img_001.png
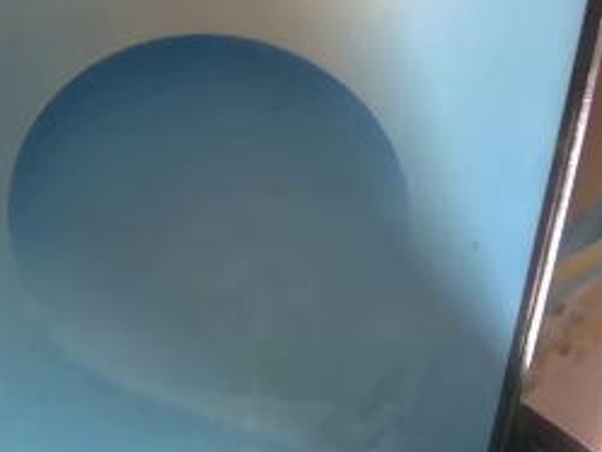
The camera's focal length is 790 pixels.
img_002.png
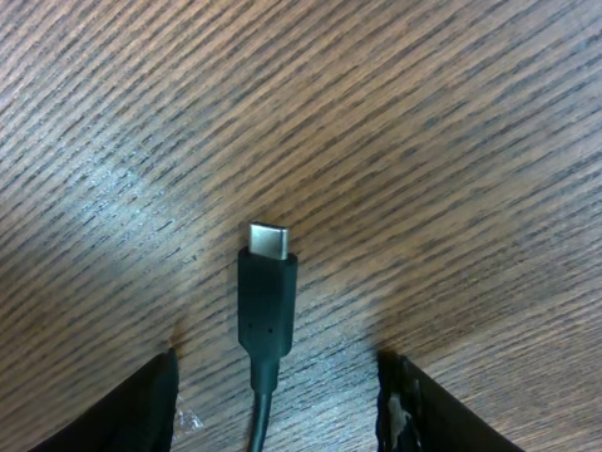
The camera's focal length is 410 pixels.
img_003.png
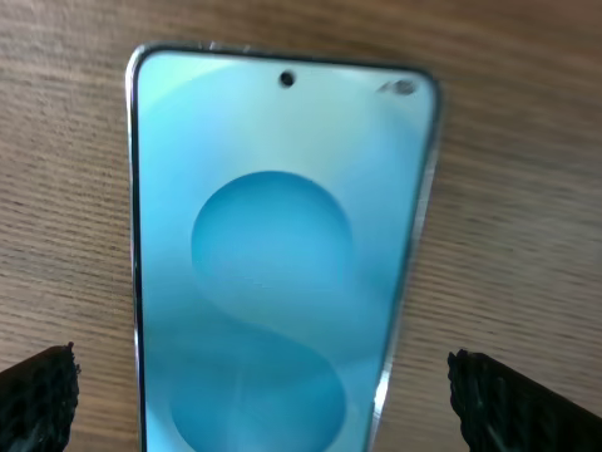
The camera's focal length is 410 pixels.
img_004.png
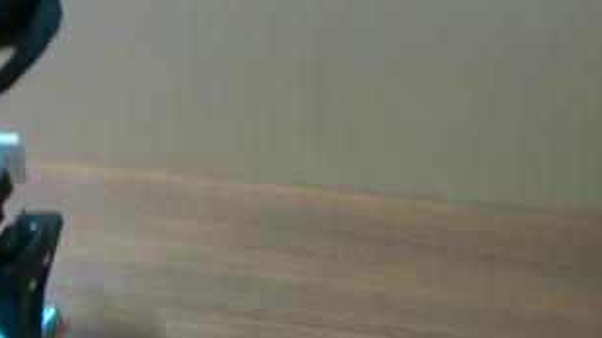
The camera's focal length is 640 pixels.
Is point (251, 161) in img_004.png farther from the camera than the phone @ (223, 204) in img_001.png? yes
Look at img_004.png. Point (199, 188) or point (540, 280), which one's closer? point (540, 280)
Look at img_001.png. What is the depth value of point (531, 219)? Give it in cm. 8.0 cm
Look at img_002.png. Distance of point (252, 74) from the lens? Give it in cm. 7.4 cm
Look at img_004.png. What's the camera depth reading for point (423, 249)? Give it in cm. 52.9 cm
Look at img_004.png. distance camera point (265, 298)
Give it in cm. 46.4 cm
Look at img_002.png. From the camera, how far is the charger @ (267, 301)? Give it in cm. 8.7 cm
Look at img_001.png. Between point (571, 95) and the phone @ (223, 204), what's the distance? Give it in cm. 3.4 cm
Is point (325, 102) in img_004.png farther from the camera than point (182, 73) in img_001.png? yes
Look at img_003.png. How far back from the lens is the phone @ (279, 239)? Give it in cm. 10.2 cm
